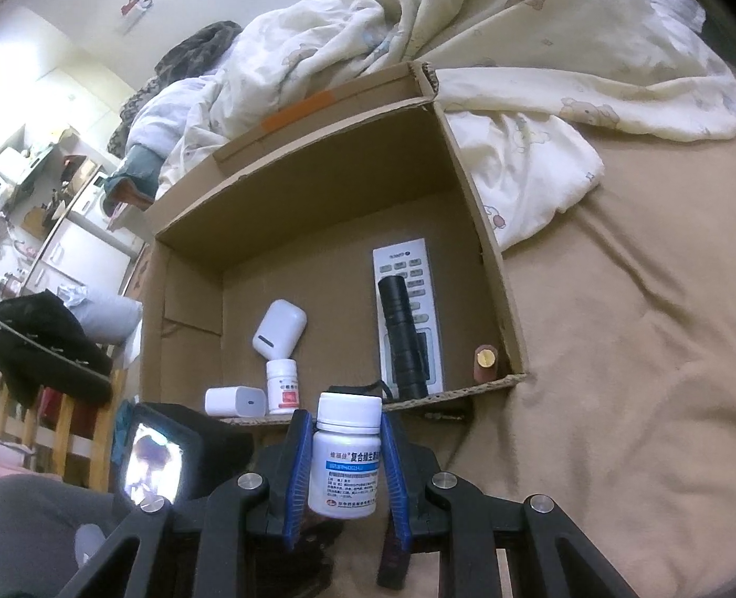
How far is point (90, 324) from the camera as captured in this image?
4.487 ft

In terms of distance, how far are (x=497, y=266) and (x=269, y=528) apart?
5.56 inches

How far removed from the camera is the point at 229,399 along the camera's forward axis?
252 mm

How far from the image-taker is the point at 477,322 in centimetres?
22.9

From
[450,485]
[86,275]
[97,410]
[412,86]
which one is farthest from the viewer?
[86,275]

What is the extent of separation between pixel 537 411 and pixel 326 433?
14.9cm

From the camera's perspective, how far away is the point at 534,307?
22.0 cm

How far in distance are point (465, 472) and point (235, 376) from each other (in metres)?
0.24

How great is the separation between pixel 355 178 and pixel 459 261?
0.11m

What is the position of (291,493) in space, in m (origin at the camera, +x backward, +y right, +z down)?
(-0.070, -0.019, 0.049)

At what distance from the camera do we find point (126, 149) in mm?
528

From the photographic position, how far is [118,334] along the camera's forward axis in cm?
159.6

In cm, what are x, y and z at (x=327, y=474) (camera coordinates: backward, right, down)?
(-10.2, -1.4, 6.2)

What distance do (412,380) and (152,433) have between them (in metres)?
0.16

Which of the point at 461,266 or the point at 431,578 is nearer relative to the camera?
the point at 431,578

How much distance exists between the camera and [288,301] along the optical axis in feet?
1.01

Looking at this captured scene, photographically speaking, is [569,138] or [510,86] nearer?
[569,138]

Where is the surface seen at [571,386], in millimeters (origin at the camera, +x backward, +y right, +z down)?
(-180, 137, 53)

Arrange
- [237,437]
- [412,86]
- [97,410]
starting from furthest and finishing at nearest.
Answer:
[97,410] → [412,86] → [237,437]

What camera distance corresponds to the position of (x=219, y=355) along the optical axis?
0.32 metres

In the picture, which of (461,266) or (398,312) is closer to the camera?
(398,312)

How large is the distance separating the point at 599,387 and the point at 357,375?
0.18m

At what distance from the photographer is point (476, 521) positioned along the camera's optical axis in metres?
0.06
